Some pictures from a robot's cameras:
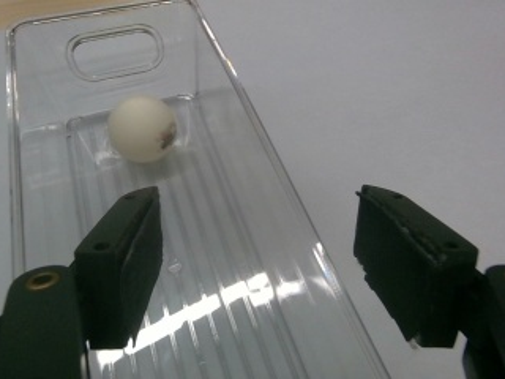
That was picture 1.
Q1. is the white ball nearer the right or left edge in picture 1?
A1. left

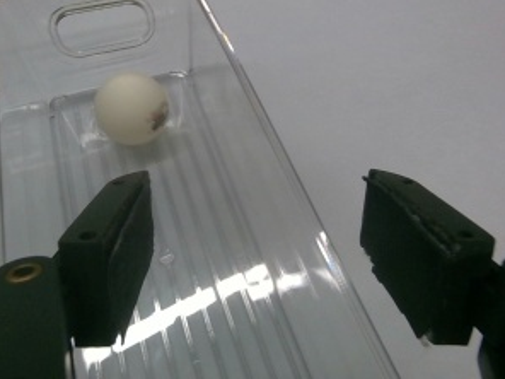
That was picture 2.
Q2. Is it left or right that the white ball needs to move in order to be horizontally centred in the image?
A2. right

